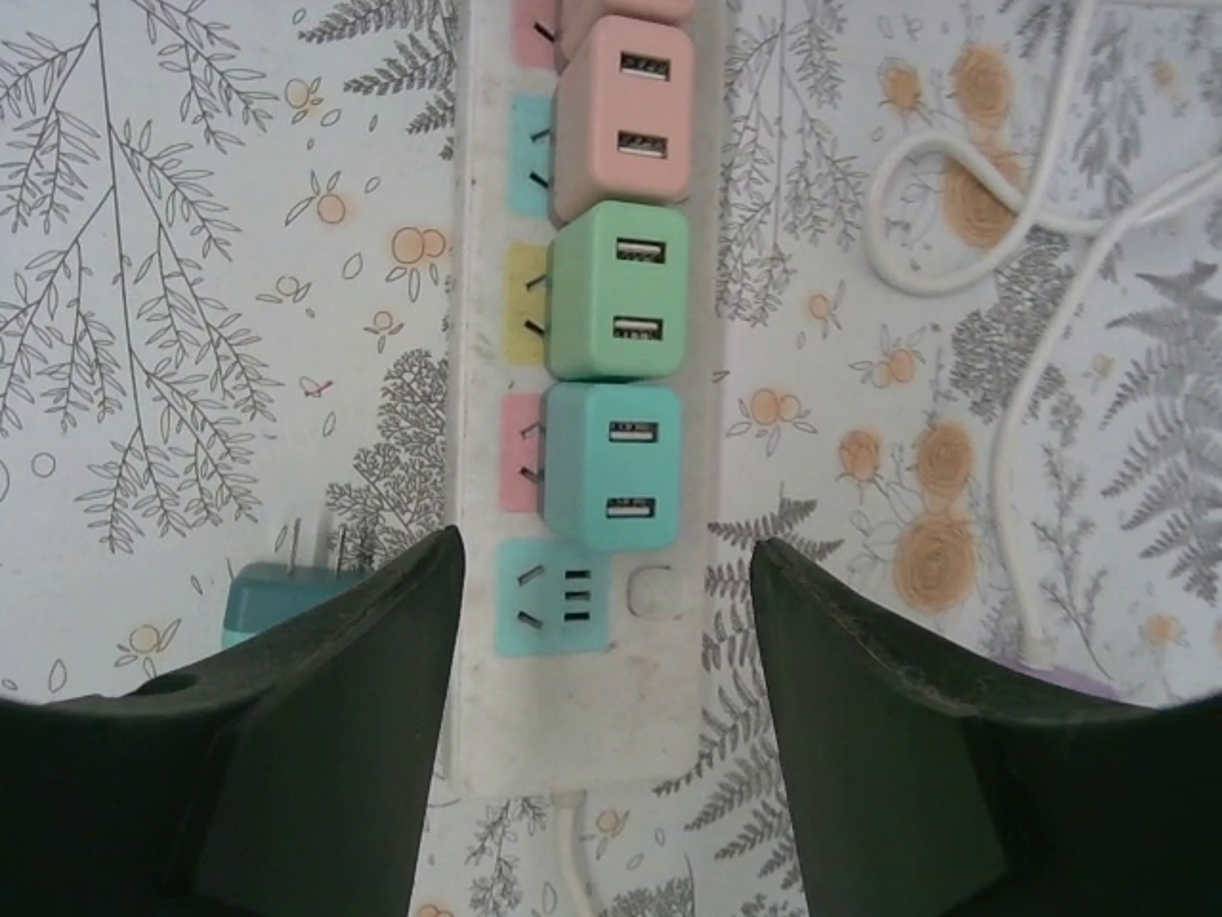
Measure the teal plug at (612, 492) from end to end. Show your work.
Real size: about 4.0 cm
Opposite edges: (612, 383), (612, 551)
Apparent size = 551 - 383 = 168 px
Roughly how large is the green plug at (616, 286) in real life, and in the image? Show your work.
Real size: about 4.1 cm
Opposite edges: (616, 201), (616, 379)
Apparent size = 379 - 201 = 178 px
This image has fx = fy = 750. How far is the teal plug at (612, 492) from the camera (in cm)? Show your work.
Distance = focal length * real size / apparent size = 750 * 4.0 / 168 = 17.9 cm
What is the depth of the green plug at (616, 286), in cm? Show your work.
Distance = focal length * real size / apparent size = 750 * 4.1 / 178 = 17.3 cm
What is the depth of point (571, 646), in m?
0.22
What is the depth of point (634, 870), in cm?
26.6
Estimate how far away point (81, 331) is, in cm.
20.6
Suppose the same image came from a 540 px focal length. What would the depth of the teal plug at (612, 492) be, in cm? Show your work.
Distance = focal length * real size / apparent size = 540 * 4.0 / 168 = 12.9 cm
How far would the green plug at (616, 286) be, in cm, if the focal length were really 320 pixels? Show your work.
Distance = focal length * real size / apparent size = 320 * 4.1 / 178 = 7.4 cm
